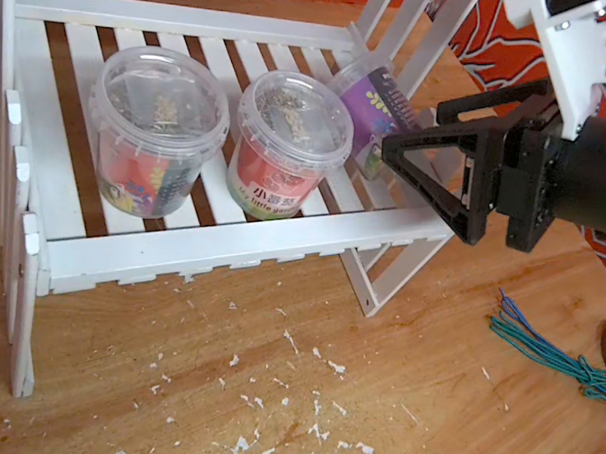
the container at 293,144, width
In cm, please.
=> around 6.3 cm
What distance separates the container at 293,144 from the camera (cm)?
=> around 31.6 cm
